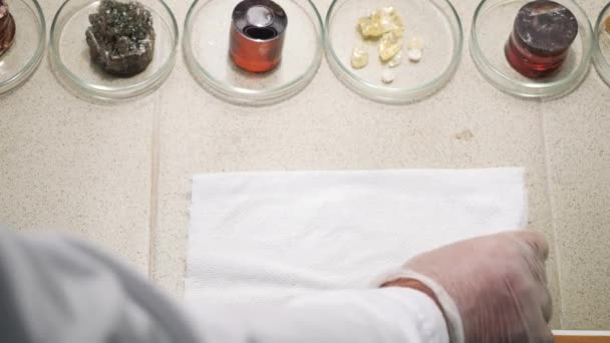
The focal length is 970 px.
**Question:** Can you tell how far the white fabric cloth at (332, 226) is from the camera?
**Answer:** 66 cm

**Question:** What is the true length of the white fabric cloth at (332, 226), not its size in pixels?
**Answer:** 23 cm

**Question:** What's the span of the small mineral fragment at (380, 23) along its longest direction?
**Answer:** 3 cm

